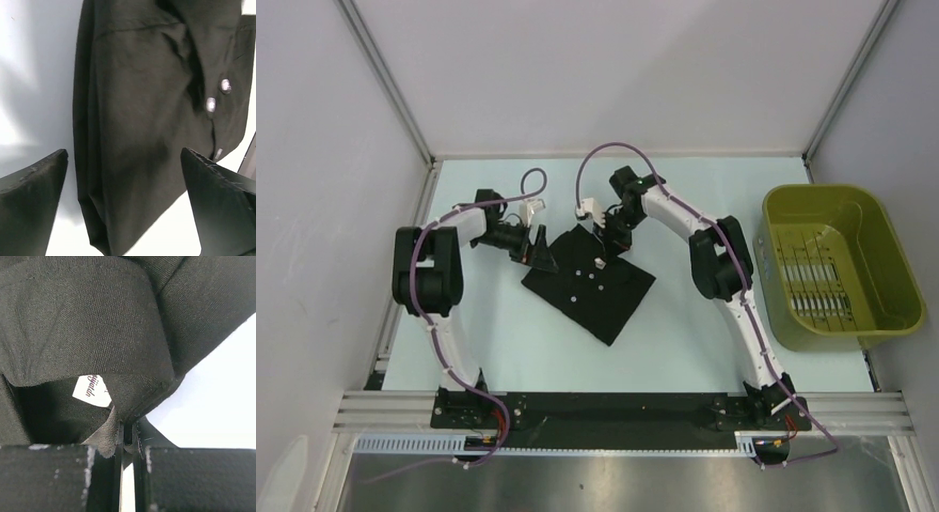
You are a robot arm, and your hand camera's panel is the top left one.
> camera to the shirt @ (140, 106) distance pls
Answer in inches.
It's 5.8 inches away.
> Which has the larger distance to the camera, pixel (166, 57) or pixel (57, 96)?
Pixel (166, 57) is deeper.
> Estimate how far from the lens pixel (181, 155) is. Answer in inches.
It's 6.0 inches away.
> Tell me how far into the scene pixel (152, 26) sits, measured from the camera. Answer in inches.
I'd estimate 6.2 inches.
> Pixel (181, 155) to pixel (57, 96), how far in inches?
My estimate is 3.8 inches.
> Estimate depth: pixel (23, 17). Answer in inches.
Roughly 4.9 inches.
> How far away does pixel (5, 211) sit from the point where this was shot in inches?
I'd estimate 3.0 inches.
